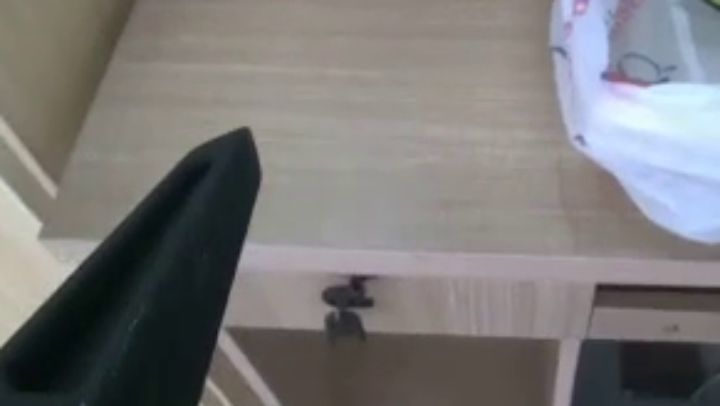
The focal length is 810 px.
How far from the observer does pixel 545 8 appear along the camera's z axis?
0.547m

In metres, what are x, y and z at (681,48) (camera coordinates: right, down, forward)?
(0.209, -0.101, 0.512)

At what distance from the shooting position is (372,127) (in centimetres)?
50.9

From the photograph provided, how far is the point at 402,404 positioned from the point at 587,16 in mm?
689

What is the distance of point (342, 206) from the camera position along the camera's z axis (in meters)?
0.479

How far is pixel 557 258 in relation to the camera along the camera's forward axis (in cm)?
44.2

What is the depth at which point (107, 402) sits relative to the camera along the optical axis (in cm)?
8.8

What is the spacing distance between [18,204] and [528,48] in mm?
337

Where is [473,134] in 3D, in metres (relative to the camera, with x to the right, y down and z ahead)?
(0.069, -0.041, 0.495)

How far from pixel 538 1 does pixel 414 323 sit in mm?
236

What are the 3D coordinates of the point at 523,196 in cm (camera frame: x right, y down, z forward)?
(9.4, -0.3, 46.7)

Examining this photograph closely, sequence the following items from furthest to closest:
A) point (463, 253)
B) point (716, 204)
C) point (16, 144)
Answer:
point (16, 144)
point (463, 253)
point (716, 204)

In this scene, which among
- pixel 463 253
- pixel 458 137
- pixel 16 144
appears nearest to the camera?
pixel 463 253

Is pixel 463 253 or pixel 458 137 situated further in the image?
pixel 458 137

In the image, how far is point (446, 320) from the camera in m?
0.563

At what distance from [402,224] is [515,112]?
104 mm

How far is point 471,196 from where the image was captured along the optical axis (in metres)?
0.472

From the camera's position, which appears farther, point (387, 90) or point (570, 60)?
point (387, 90)

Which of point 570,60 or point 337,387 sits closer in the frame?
point 570,60

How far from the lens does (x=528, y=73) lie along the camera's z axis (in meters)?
0.517

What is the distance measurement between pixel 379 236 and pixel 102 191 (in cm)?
16.7

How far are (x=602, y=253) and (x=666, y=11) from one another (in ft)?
0.643

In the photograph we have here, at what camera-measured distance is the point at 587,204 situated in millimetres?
457
